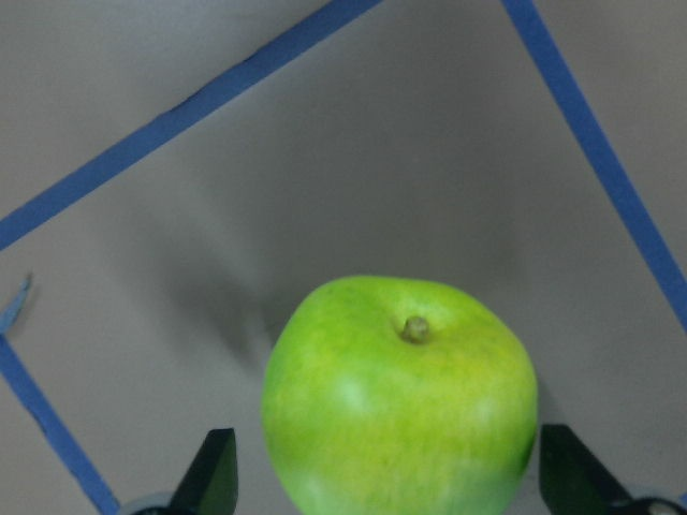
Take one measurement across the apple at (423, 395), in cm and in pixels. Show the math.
Physical span ≈ 8.8 cm
Edge pixels: (263, 395), (536, 395)
Apparent span = 536 - 263 = 273 px
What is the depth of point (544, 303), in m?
0.201
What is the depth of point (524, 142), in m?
0.193
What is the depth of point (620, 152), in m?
0.193
